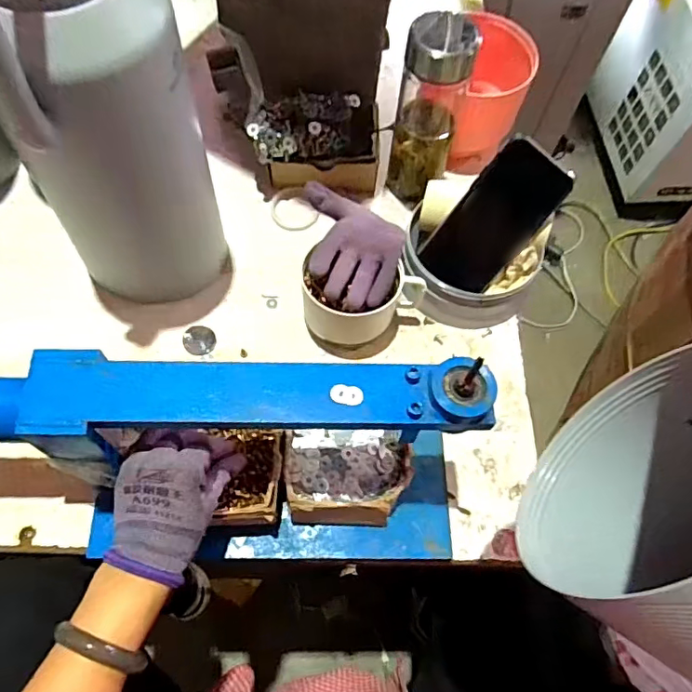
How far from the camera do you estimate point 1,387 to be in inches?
15.68

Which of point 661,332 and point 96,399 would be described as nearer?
point 96,399

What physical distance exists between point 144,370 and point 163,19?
0.265m

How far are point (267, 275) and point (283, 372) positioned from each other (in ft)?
0.917

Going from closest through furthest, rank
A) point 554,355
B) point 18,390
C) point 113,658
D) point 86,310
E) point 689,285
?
1. point 113,658
2. point 18,390
3. point 86,310
4. point 689,285
5. point 554,355

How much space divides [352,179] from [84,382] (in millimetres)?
443

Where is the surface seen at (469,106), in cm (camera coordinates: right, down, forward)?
(15.6, -30.1, 74.2)

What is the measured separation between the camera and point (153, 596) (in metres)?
0.376

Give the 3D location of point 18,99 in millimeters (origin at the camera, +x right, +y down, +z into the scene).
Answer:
(-224, -164, 384)

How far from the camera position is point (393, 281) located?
59.9 cm

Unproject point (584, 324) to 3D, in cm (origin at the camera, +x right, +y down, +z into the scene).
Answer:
(62.8, -4.5, 145.5)

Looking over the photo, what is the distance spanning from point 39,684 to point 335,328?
42.6cm

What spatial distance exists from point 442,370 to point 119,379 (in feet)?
0.802

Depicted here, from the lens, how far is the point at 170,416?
1.275 feet

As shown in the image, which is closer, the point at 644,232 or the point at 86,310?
the point at 86,310

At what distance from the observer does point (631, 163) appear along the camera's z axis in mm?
1621

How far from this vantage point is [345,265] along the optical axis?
1.913 feet

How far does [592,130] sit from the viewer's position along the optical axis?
1810mm

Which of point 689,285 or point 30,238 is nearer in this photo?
point 30,238

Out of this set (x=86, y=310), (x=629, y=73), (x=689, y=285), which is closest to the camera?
(x=86, y=310)

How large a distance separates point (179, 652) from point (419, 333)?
824 mm

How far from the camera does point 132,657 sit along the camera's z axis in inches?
14.15

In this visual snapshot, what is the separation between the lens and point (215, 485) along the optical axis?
433 millimetres
